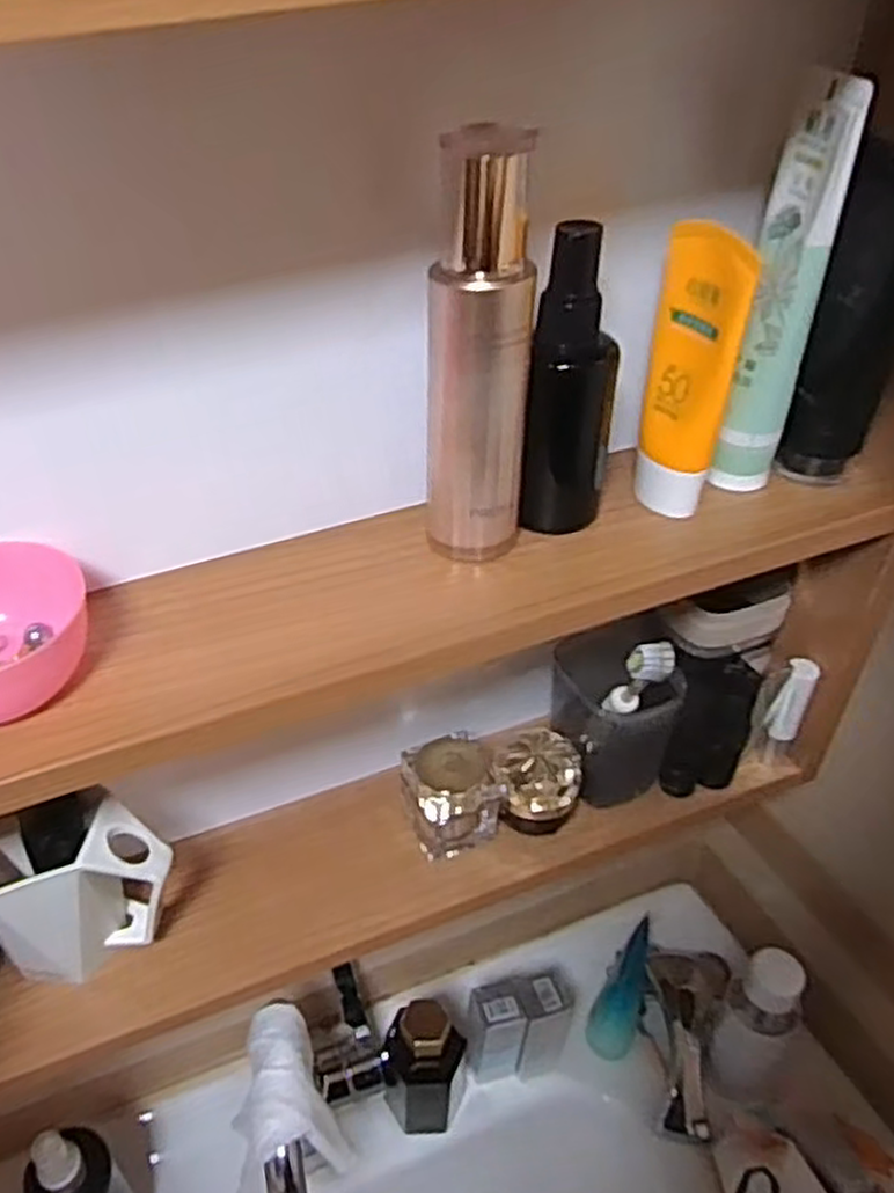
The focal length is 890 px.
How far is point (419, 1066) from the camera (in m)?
0.657
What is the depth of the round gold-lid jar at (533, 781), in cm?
52.0
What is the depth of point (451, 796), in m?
0.493
